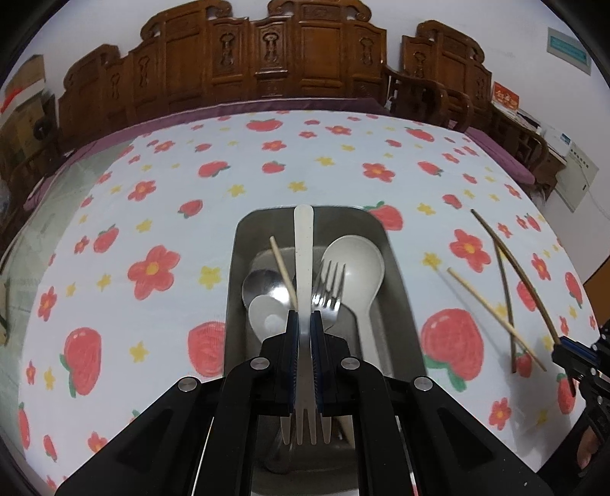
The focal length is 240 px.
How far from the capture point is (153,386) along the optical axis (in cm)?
14.7

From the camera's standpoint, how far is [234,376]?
7.2 centimetres

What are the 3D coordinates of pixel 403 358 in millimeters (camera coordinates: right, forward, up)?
(73, 150, -72)

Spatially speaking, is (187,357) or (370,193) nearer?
(187,357)

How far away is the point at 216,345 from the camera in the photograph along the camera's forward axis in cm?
17.7

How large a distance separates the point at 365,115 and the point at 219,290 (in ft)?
1.870

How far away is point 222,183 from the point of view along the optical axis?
309 mm

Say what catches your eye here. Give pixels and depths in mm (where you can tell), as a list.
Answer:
- white plastic fork (304, 244)
- metal tray (396, 289): 166 mm

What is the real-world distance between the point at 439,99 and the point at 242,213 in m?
0.761

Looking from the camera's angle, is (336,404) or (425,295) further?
(425,295)

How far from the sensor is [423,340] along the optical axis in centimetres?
18.3

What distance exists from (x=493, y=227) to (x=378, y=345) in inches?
11.37

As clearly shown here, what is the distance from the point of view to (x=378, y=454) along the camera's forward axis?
0.129 ft

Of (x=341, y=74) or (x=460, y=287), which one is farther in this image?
(x=341, y=74)

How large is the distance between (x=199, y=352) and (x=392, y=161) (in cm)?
39.8

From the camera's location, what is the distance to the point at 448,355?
17.3 centimetres

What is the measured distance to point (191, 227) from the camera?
256mm

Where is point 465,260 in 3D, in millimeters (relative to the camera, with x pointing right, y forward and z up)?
(198, 240, -1)
